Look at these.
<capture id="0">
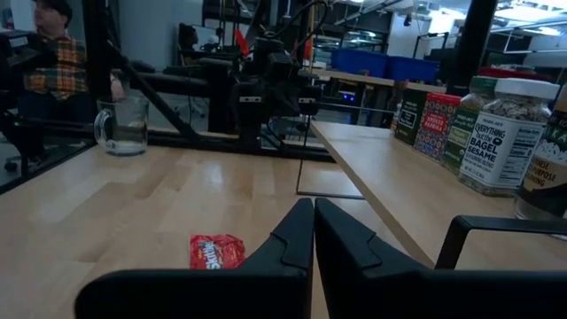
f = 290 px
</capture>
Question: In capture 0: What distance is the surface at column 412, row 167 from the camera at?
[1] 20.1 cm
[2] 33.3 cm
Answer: [2]

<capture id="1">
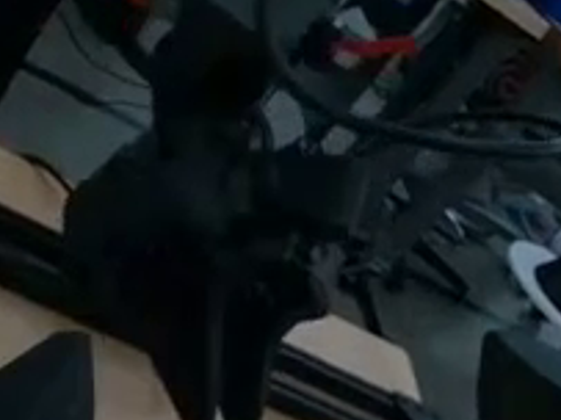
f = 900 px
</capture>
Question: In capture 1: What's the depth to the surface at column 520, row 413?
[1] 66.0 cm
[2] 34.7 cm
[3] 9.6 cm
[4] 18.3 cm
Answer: [3]

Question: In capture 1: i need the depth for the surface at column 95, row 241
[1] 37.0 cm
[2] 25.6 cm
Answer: [1]

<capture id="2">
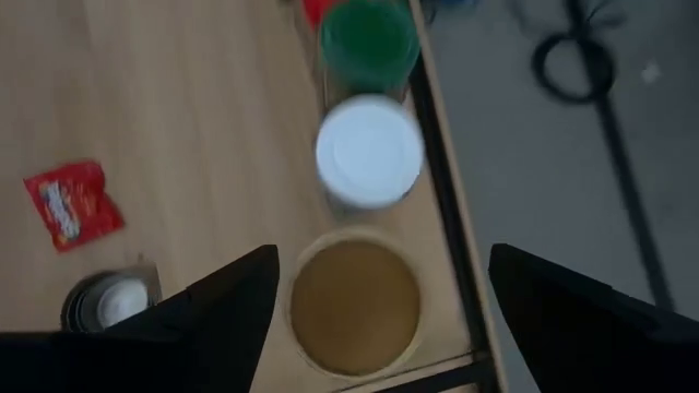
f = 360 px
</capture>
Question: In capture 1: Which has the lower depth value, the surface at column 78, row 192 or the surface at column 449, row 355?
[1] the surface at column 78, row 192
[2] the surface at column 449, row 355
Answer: [1]

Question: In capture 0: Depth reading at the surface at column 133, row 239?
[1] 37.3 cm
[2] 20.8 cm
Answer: [1]

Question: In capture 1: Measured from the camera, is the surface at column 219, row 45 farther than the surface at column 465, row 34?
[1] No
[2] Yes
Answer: [1]

